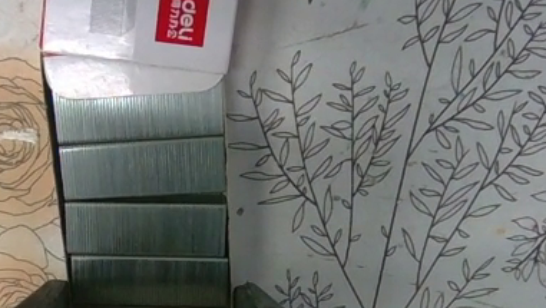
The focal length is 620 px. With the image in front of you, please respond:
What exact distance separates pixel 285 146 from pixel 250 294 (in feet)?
0.12

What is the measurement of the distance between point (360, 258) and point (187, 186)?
48 millimetres

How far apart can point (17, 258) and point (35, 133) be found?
3.1 centimetres

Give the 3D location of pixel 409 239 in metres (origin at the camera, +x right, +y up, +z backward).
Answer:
(0.031, -0.021, -0.155)

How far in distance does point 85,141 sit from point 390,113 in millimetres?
69

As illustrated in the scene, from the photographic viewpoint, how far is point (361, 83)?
14.6 cm

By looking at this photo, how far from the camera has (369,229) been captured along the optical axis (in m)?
0.15

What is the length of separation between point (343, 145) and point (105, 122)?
0.179ft

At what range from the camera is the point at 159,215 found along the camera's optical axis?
13.4 centimetres

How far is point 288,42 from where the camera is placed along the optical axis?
0.14 metres

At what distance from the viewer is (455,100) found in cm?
15.0

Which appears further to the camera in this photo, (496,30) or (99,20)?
(496,30)

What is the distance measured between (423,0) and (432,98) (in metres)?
0.02

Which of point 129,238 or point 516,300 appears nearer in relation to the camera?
point 129,238

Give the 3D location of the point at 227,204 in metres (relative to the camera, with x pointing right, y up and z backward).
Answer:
(-0.011, -0.012, -0.147)

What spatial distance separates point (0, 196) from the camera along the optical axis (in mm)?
139

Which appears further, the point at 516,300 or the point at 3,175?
the point at 516,300

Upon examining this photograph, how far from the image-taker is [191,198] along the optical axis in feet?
0.44

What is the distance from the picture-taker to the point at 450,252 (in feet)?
0.52

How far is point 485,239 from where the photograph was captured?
157mm

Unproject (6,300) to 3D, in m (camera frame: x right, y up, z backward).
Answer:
(-0.066, -0.036, -0.144)
